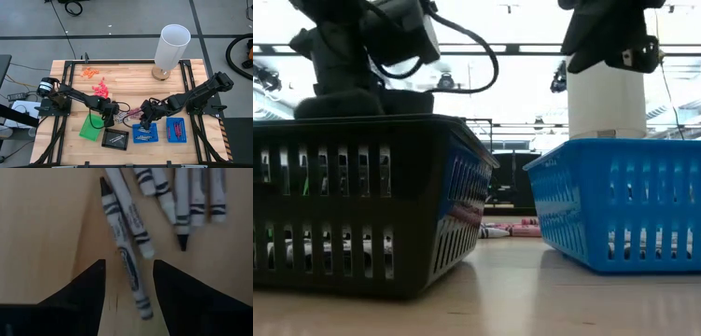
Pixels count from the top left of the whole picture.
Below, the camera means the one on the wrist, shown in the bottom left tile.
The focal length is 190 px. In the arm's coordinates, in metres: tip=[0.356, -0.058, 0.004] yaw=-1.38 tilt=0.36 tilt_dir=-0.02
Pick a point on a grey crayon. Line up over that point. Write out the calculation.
Grey crayon: at (124, 249)
Going straight down, the gripper lands at: (130, 267)
Error right in the image ≈ -0.004 m
Error up in the image ≈ 0.011 m
Image right, in the arm's axes = (cos(yaw), sin(yaw)) = (cos(-1.38), sin(-1.38)) = (0.190, -0.982)
Image up, in the arm's axes = (-sin(yaw), cos(yaw)) = (0.982, 0.190)
Move = error right × image right + error up × image up = -0.004 × (0.190, -0.982) + 0.011 × (0.982, 0.190) = (0.010, 0.006) m
Target = tip + move = (0.356, -0.058) + (0.010, 0.006) = (0.366, -0.052) m
Length of the move = √(0.010² + 0.006²) = 0.012 m
Already lined up (within 0.02 m)? 0.012 < 0.02, so yes
